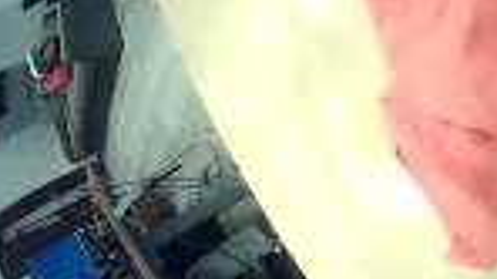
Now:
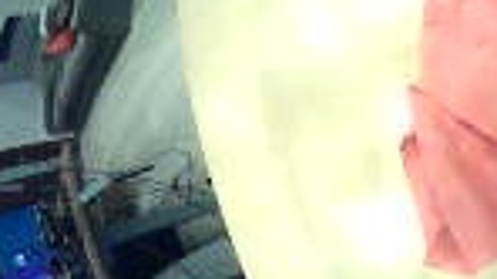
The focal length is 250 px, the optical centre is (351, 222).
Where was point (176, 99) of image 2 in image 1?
[187, 96]
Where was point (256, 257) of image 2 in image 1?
[295, 232]
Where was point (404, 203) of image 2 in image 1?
hidden
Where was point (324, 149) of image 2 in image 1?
[342, 105]
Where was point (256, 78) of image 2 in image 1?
[256, 49]
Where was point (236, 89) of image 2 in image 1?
[238, 65]
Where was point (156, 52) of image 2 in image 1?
[154, 56]
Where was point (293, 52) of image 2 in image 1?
[287, 12]
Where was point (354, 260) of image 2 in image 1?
[395, 217]
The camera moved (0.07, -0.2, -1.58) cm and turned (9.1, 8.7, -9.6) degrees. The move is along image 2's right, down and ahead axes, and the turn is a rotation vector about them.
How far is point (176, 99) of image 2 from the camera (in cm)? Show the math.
Same point in image 1: (187, 96)
Lens distortion: too large to triangulate
Depth by eye ~ 137.4 cm
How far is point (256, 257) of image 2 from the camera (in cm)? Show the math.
Same point in image 1: (295, 232)
Lens distortion: small
Corrected for the turn = (295, 232) rotated by (-9.1, -8.7, 9.6) degrees = (248, 260)
Parallax in x = 248 - 256 = -8 px, too small to triangulate
Depth by eye ~ 34.2 cm
